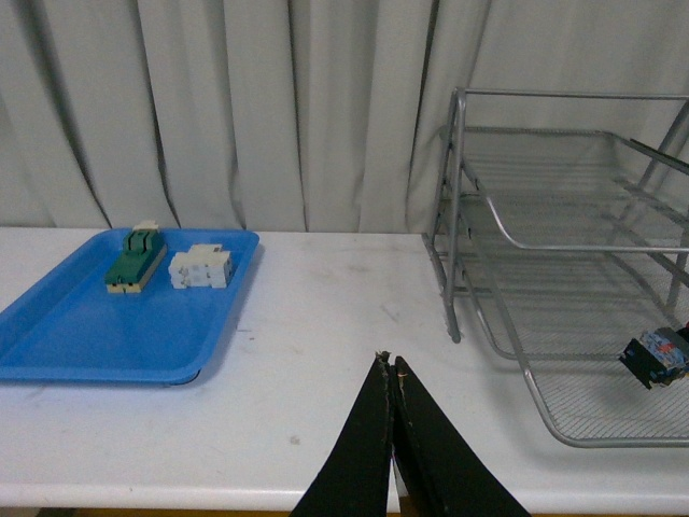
How wide is the green terminal block at (144, 248) from the gripper's point of view? (in centimeters) Tell me briefly.

Approximately 5.3 centimetres.

Which has the lower depth value, the blue tray at (68, 331) or the green terminal block at (144, 248)? Answer in a sentence.

The blue tray is closer.

